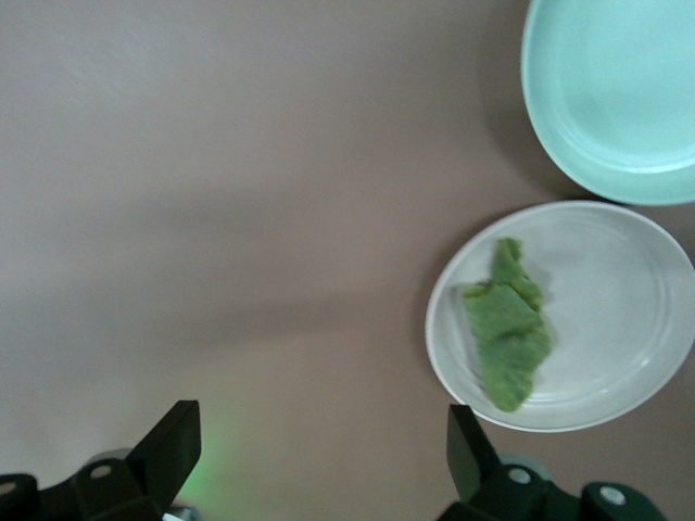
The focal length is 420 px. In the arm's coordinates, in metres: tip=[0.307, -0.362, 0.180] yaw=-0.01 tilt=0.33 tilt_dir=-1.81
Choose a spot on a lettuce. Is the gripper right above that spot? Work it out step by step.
Lettuce: pixel (505, 342)
Spot straight below the gripper: (354, 251)
Offset right in the image ≈ 0.119 m
Offset up in the image ≈ -0.066 m
Image right, in the arm's axes = (cos(yaw), sin(yaw)) = (cos(-0.01), sin(-0.01)) = (1.000, -0.010)
Image up, in the arm's axes = (-sin(yaw), cos(yaw)) = (0.010, 1.000)
Move = offset right × image right + offset up × image up = 0.119 × (1.000, -0.010) + (-0.066) × (0.010, 1.000) = (0.118, -0.067) m
Target = tip + move = (0.307, -0.362) + (0.118, -0.067) = (0.425, -0.429) m
Distance to move = √(0.118² + (-0.067)²) = 0.136 m
Lined up (within 0.02 m)? 0.136 ≥ 0.02, so no
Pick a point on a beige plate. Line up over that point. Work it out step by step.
Beige plate: pixel (630, 315)
Spot straight below the gripper: (354, 251)
Offset right in the image ≈ 0.217 m
Offset up in the image ≈ -0.049 m
Image right, in the arm's axes = (cos(yaw), sin(yaw)) = (cos(-0.01), sin(-0.01)) = (1.000, -0.010)
Image up, in the arm's axes = (-sin(yaw), cos(yaw)) = (0.010, 1.000)
Move = offset right × image right + offset up × image up = 0.217 × (1.000, -0.010) + (-0.049) × (0.010, 1.000) = (0.217, -0.051) m
Target = tip + move = (0.307, -0.362) + (0.217, -0.051) = (0.524, -0.413) m
Distance to move = √(0.217² + (-0.051)²) = 0.223 m
Already lined up (within 0.02 m)? 0.223 ≥ 0.02, so no
